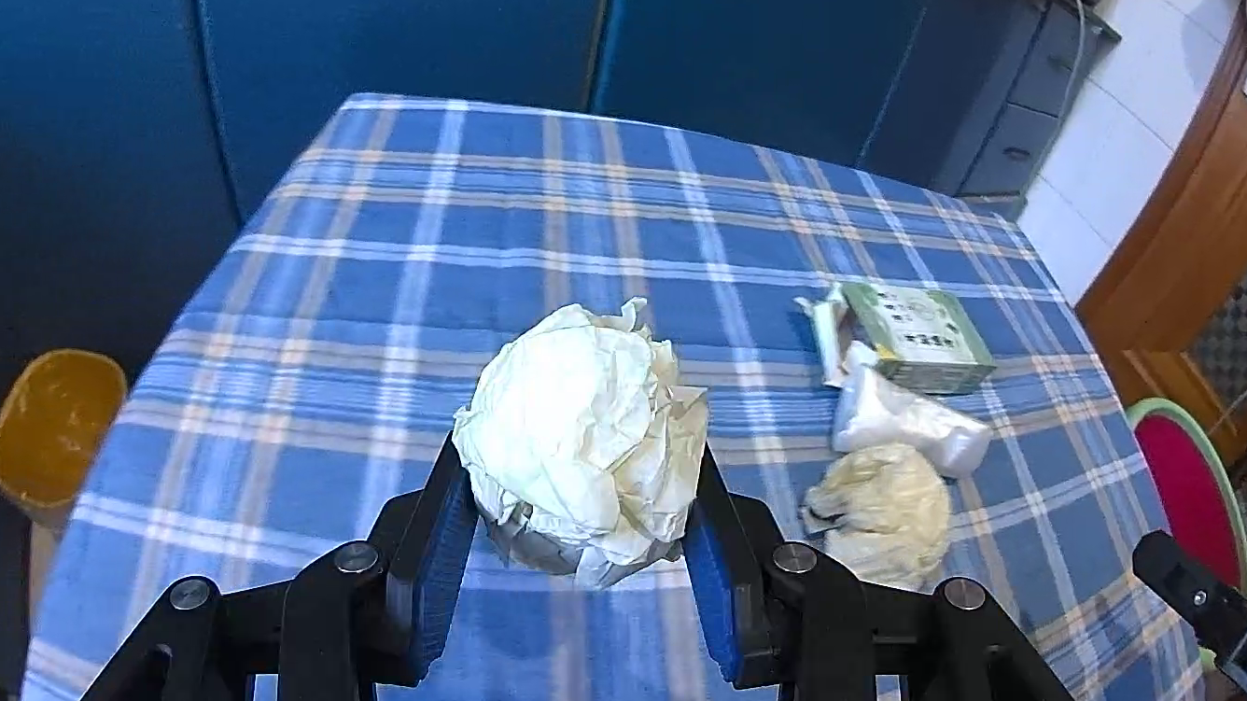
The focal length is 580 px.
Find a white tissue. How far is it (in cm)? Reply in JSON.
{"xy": [576, 437], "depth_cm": 9.0}
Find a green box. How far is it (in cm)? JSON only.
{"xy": [923, 336], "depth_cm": 24.1}
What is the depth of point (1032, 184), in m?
1.116
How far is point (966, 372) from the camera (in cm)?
24.0
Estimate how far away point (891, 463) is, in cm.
17.8
